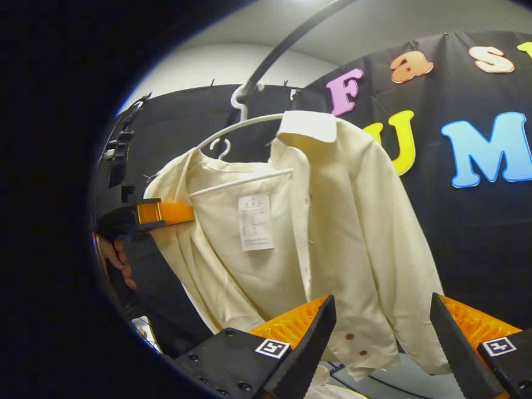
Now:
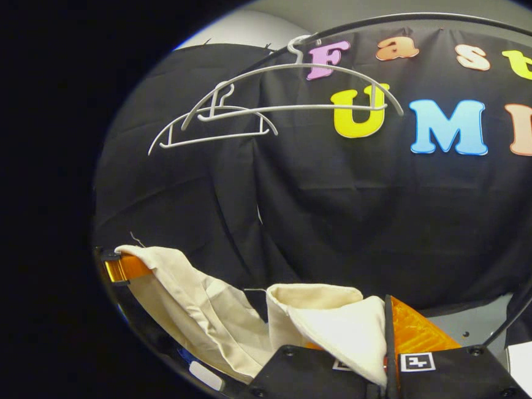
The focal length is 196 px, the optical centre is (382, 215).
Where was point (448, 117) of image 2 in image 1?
[488, 139]
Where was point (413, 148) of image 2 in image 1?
[455, 183]
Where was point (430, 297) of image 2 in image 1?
hidden
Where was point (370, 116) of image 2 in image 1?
[400, 151]
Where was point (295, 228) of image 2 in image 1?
hidden
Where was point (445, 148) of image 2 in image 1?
[491, 178]
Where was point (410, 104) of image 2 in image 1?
[442, 129]
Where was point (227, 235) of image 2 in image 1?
hidden
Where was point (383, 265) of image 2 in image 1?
hidden
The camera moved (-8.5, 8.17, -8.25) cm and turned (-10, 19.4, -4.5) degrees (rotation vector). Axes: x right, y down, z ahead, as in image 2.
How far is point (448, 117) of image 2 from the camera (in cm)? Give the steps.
In image 1: (488, 139)
Lens distortion: too large to triangulate
Depth ≈ 77.7 cm
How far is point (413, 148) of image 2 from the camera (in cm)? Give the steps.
In image 1: (455, 183)
Lens distortion: too large to triangulate
Depth ≈ 86.2 cm
